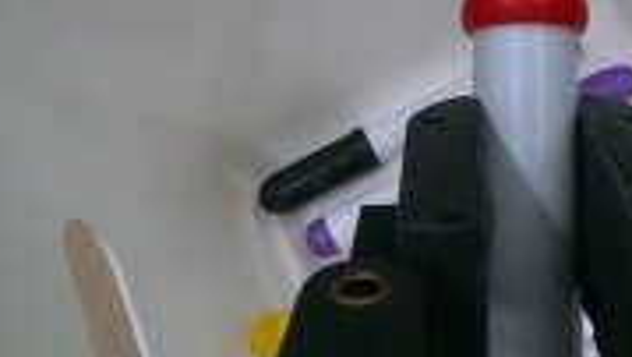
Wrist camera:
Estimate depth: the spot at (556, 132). 93 millimeters
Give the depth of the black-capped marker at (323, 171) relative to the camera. 283 millimeters
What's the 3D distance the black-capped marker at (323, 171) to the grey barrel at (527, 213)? 192 millimeters
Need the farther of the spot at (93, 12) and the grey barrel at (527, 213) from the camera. the spot at (93, 12)
